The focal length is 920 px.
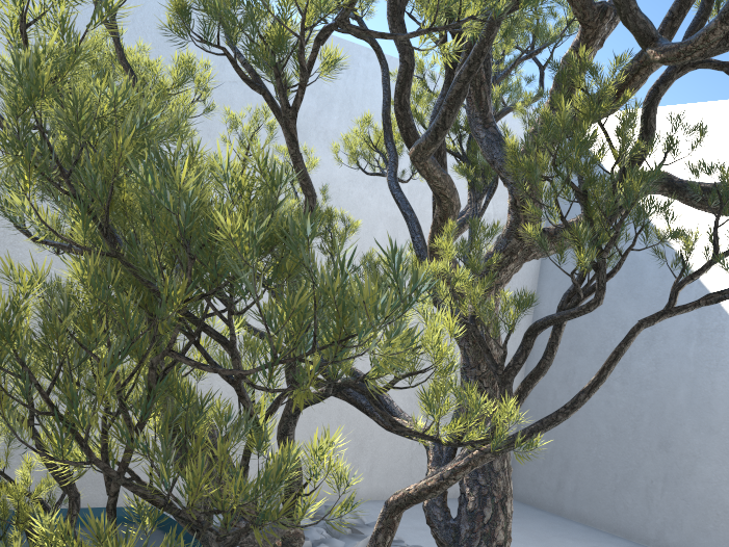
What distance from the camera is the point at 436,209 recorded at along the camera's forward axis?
6.84ft

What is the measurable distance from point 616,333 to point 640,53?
170 inches

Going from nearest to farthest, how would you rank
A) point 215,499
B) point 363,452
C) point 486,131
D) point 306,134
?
point 215,499
point 486,131
point 306,134
point 363,452

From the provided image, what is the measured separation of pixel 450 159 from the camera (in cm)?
602

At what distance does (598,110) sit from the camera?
1754mm

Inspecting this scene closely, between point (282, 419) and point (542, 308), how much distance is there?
5.18m

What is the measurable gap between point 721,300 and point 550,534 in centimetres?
416

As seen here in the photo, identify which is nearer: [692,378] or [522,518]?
[692,378]

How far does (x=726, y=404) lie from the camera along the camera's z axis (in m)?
5.23

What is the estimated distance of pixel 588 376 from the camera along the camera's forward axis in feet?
19.9

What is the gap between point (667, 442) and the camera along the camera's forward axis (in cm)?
551

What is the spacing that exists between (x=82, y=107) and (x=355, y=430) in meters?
5.04

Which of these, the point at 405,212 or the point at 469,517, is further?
the point at 405,212

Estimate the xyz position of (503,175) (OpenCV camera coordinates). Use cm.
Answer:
(33, -23, 221)

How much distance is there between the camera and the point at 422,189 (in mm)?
5894

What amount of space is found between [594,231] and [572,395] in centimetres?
474

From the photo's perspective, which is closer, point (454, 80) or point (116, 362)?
point (116, 362)

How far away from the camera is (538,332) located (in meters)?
1.78

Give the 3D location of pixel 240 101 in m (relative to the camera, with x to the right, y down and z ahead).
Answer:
(-0.67, -0.93, 5.12)

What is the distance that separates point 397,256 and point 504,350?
3.77ft

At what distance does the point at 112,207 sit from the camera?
2.74 ft

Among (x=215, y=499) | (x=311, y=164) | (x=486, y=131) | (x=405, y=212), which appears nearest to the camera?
(x=215, y=499)

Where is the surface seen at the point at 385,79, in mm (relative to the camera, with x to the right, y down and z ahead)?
(61, -553, 2673)
